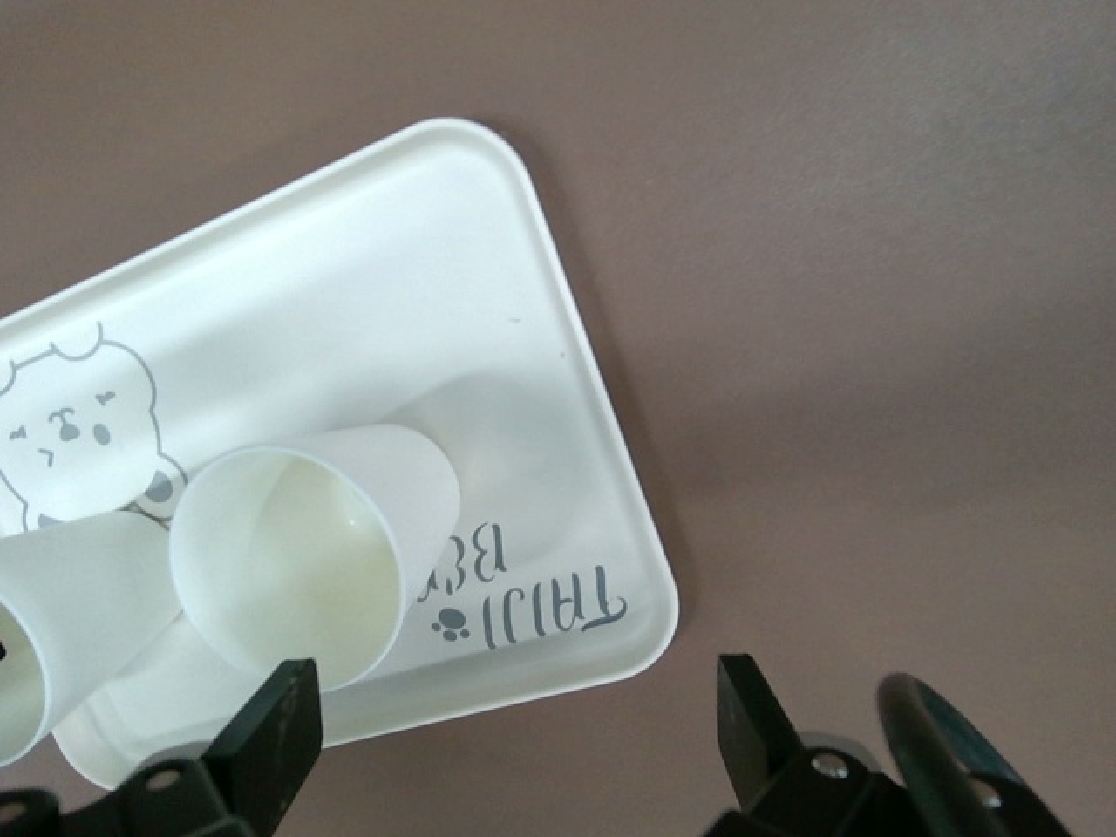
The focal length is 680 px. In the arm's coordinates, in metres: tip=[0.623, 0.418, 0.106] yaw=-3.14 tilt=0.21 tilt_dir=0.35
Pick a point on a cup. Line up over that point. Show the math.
Cup: at (307, 541)
Where the gripper would land: (585, 524)
Gap right in the picture ≈ -0.103 m
Gap up in the picture ≈ -0.003 m
Picture right, in the arm's axes = (cos(yaw), sin(yaw)) = (cos(-3.14), sin(-3.14)) = (-1.000, -0.002)
Picture up, in the arm's axes = (-sin(yaw), cos(yaw)) = (0.002, -1.000)
Move = gap right · picture right + gap up · picture up = -0.103 · (-1.000, -0.002) + (-0.003) · (0.002, -1.000) = (0.103, 0.003) m
Target = tip + move = (0.623, 0.418) + (0.103, 0.003) = (0.726, 0.421) m
Length of the move = √(0.103² + 0.003²) = 0.103 m
Already lined up (within 0.02 m)? 0.103 ≥ 0.02, so no
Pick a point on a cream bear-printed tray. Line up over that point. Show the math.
Cream bear-printed tray: at (389, 288)
Where the gripper would land: (585, 524)
Gap right in the picture ≈ -0.076 m
Gap up in the picture ≈ 0.091 m
Picture right, in the arm's axes = (cos(yaw), sin(yaw)) = (cos(-3.14), sin(-3.14)) = (-1.000, -0.002)
Picture up, in the arm's axes = (-sin(yaw), cos(yaw)) = (0.002, -1.000)
Move = gap right · picture right + gap up · picture up = -0.076 · (-1.000, -0.002) + 0.091 · (0.002, -1.000) = (0.076, -0.091) m
Target = tip + move = (0.623, 0.418) + (0.076, -0.091) = (0.699, 0.327) m
Length of the move = √(0.076² + (-0.091)²) = 0.119 m
Already lined up (within 0.02 m)? 0.119 ≥ 0.02, so no
